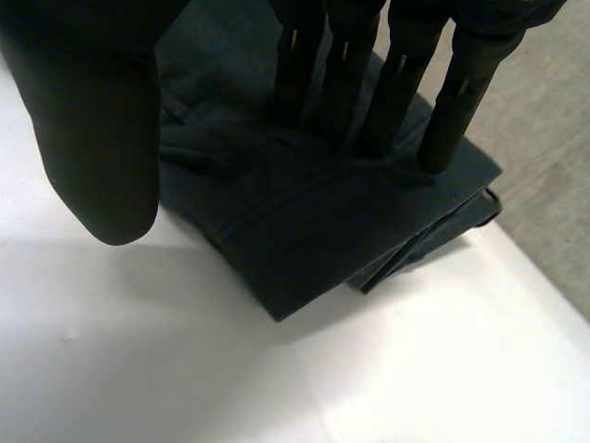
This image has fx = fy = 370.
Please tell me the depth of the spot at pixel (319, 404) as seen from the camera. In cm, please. About 26.4 centimetres.
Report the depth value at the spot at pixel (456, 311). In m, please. About 0.398 metres.
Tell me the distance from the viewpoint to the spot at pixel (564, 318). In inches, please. About 19.2 inches.
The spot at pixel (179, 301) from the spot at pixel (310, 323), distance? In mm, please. About 108 millimetres.
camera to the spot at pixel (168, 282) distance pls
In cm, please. About 27.7 centimetres.
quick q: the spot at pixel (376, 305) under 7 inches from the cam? No.
